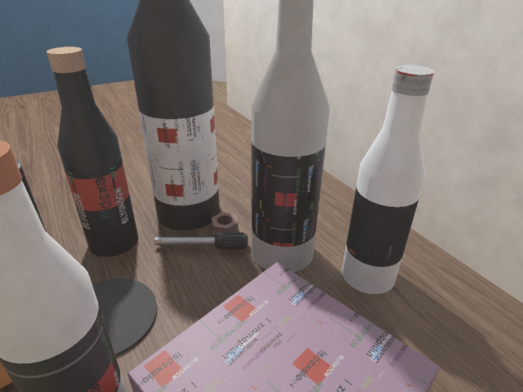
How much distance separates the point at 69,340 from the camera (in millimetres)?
218

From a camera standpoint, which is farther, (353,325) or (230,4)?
(230,4)

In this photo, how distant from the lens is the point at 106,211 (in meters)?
0.42

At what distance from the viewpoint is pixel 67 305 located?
0.21 meters

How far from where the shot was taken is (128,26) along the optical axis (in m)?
1.00

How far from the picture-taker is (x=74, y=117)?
37.1 centimetres

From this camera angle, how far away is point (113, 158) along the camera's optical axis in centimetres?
40.3

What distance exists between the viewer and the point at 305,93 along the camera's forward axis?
331mm

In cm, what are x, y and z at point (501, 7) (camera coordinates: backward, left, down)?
(-48.7, -31.0, -24.4)

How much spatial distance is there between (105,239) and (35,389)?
229mm

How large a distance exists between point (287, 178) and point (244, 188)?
0.756 ft

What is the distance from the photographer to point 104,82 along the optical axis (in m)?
1.04

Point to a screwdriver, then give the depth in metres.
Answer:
(218, 241), 0.456 metres

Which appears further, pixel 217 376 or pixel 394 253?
pixel 394 253

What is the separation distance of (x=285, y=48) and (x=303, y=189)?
13.2cm

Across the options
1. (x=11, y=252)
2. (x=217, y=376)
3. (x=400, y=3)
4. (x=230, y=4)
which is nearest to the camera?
(x=11, y=252)

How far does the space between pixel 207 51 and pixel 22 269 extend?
295mm

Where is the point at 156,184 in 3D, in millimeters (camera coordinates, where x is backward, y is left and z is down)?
(-474, 132, -14)
